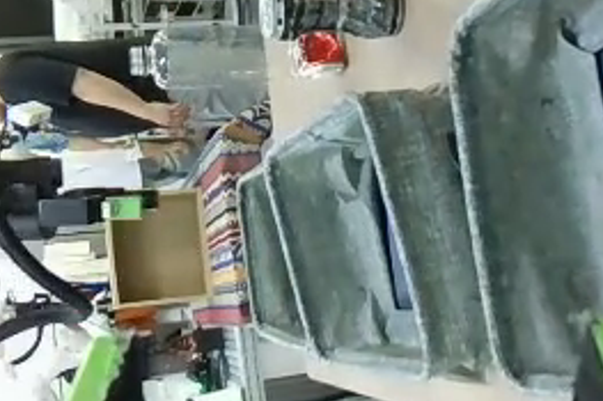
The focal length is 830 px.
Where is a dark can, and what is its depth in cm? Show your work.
Pixel: (340, 8)
Edges: (260, 10), (404, 10)
Span in pixels = 404 − 260 = 144 px
Real span ≈ 13.5 cm
Distance = focal length × real span / span in pixels = 830 × 13.5 / 144 = 77.8 cm
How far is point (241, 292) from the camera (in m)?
2.33
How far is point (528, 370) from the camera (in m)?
0.45
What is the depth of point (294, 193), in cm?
84.2
